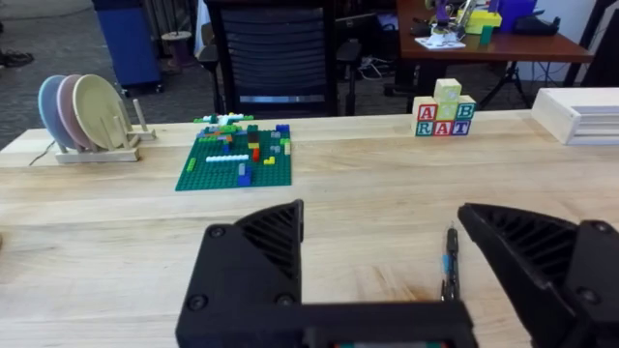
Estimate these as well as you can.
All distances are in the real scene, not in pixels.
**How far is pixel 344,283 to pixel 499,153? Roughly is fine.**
35 cm

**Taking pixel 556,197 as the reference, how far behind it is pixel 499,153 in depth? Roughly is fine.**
9 cm

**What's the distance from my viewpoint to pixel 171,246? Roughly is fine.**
41 cm

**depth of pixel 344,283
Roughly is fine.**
36 cm

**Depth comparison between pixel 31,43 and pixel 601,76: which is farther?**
Pixel 31,43

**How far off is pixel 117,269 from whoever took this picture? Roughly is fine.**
38 cm

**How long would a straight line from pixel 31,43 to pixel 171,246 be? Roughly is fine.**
448 cm

